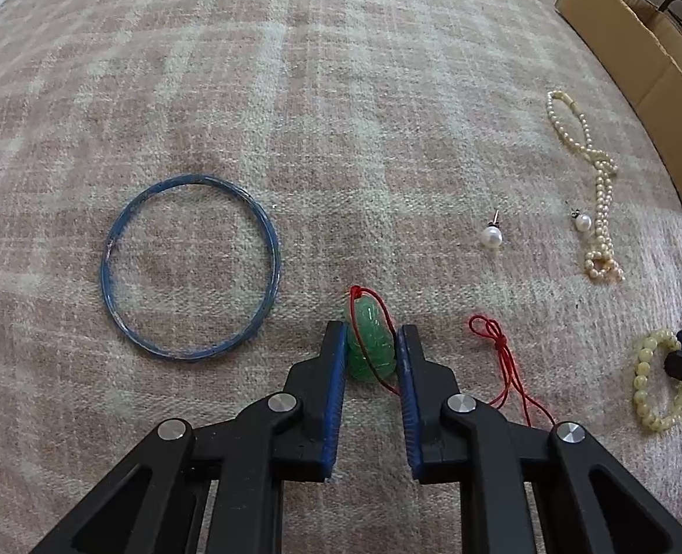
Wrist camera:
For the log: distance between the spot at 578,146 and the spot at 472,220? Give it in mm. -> 98
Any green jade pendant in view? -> yep
